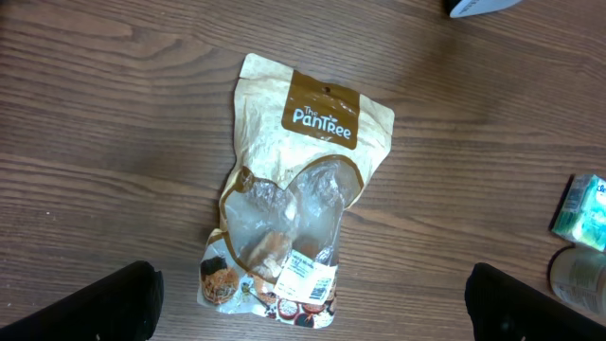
### To get the green packet at column 579, row 226 sliding toward the white barcode sticker at column 306, row 278, which side of it do I hit, left or right, camera view?
Right

### If each half of the frame held a separate inventory, which half's inventory, right or left, would contain the green packet at column 579, row 226?
Right

### Sweeping upward from the bottom border of the picture, would the tan pouch at column 312, row 132 be reached after the white barcode sticker at column 306, row 278?
Yes

